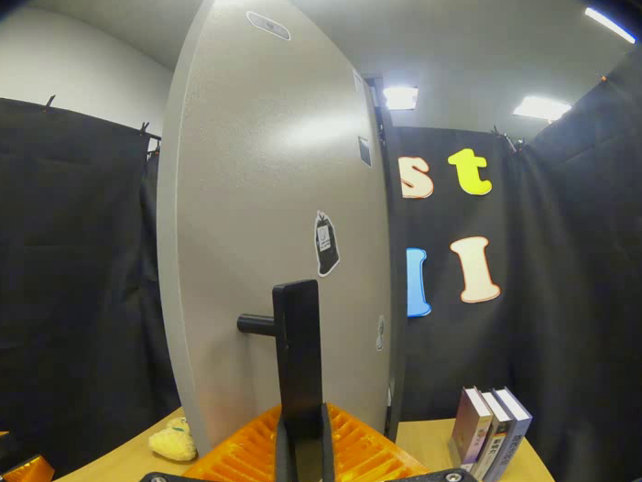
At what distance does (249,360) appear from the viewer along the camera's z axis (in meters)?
0.125

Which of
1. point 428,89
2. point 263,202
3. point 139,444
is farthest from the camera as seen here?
point 428,89

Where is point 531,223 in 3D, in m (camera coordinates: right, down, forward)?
(0.885, -0.116, 0.992)

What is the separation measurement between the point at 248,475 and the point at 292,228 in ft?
0.484

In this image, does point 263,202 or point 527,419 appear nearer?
point 263,202

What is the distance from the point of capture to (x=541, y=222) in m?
0.938

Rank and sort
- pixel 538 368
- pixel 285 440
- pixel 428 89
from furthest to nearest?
pixel 428 89 > pixel 538 368 > pixel 285 440

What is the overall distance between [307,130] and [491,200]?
1200mm

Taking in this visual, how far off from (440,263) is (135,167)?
61.09 inches

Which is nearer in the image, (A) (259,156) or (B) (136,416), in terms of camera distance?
(A) (259,156)

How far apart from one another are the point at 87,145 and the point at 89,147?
0.017 m

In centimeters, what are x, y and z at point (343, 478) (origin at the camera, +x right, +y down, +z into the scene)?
(0.9, 8.6, 6.4)

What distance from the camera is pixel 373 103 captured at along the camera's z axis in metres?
0.433

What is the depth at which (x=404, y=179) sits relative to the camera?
3.973 feet

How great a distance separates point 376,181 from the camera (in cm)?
37.9

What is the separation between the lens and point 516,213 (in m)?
1.080

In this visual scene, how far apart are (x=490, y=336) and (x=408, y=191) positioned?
2.455ft

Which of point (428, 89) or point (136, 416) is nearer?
point (136, 416)

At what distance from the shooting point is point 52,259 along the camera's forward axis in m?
0.840

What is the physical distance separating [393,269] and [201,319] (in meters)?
0.334

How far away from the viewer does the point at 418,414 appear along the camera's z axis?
0.884 metres

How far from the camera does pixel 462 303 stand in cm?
100.4

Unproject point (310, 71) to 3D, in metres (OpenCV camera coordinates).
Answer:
(-0.006, -0.183, 0.233)
